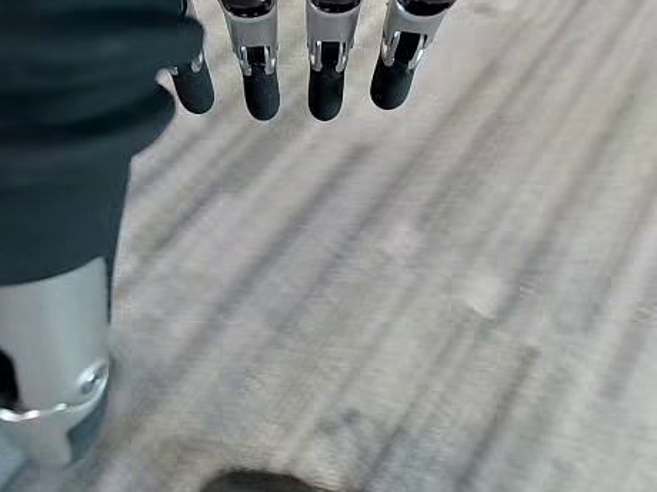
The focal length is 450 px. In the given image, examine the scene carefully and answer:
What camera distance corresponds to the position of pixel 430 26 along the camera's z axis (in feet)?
0.333

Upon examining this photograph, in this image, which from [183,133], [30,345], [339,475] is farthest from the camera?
[183,133]

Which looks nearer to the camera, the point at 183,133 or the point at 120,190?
the point at 120,190

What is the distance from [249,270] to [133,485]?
0.239 m

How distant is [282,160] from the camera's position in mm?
583

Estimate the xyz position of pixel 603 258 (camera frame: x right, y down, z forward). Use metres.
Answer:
(0.310, 0.014, 0.541)

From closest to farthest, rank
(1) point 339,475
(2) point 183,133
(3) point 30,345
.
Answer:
1. (3) point 30,345
2. (1) point 339,475
3. (2) point 183,133

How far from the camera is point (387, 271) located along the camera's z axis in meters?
0.527

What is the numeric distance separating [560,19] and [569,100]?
0.160m

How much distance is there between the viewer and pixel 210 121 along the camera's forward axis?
0.606 m

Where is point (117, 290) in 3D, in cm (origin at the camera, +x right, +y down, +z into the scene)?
(-24.1, 5.0, 50.0)

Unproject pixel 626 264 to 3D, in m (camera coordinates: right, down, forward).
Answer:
(0.332, 0.020, 0.538)

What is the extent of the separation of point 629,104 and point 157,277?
2.138 feet

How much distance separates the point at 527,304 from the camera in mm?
517

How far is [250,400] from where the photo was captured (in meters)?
0.461

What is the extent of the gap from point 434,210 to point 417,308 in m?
0.128

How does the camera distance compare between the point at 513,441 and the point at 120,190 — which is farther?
the point at 513,441

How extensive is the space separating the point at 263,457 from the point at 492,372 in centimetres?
24.6

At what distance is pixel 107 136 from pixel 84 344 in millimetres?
29

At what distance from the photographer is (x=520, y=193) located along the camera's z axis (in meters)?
0.576

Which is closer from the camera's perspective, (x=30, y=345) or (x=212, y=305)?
(x=30, y=345)

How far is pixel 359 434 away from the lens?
1.493 feet

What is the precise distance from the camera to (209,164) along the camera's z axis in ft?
1.887
